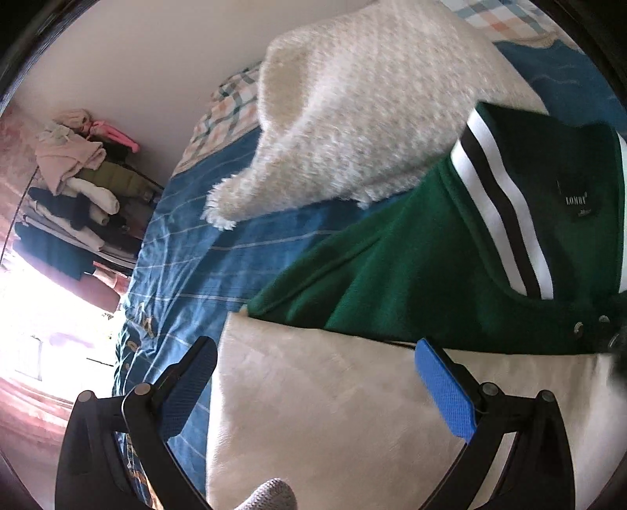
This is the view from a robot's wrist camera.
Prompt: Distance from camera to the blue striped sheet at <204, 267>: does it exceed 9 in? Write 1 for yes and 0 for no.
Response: 1

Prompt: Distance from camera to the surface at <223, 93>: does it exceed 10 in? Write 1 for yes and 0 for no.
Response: 1

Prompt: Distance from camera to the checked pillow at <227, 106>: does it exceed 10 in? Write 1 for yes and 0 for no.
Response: 1

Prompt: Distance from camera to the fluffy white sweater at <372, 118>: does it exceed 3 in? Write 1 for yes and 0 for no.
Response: 1

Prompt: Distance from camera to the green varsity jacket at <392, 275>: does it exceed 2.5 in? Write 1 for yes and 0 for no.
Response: 1

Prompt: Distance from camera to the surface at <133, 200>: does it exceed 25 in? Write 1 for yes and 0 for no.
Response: 1

